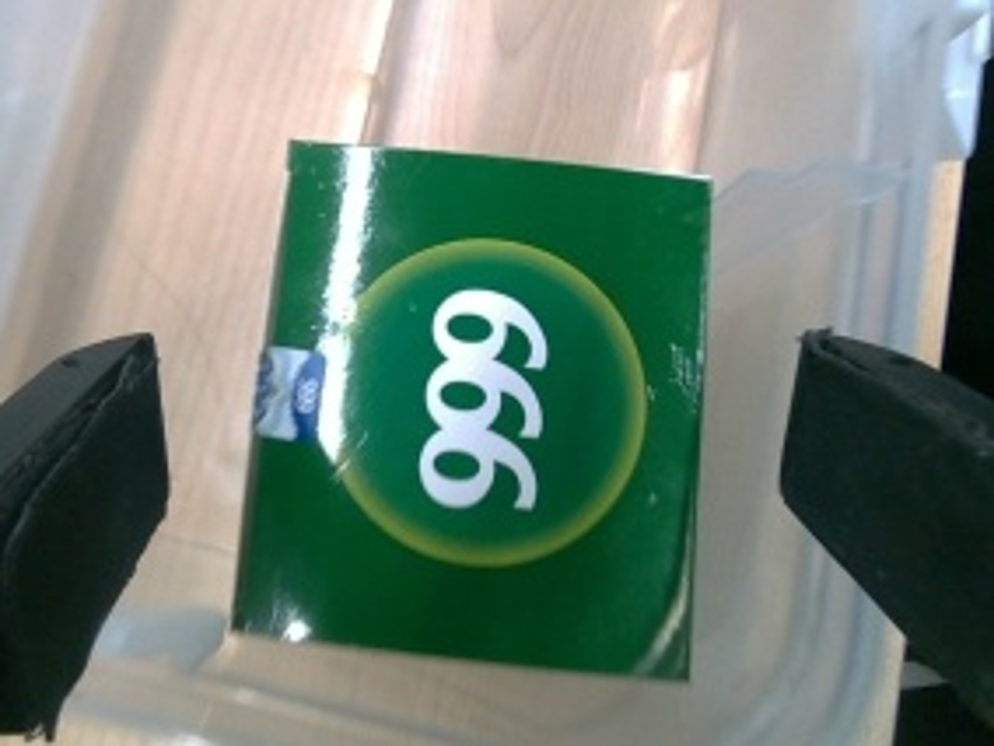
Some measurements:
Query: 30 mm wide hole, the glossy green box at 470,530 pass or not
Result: No
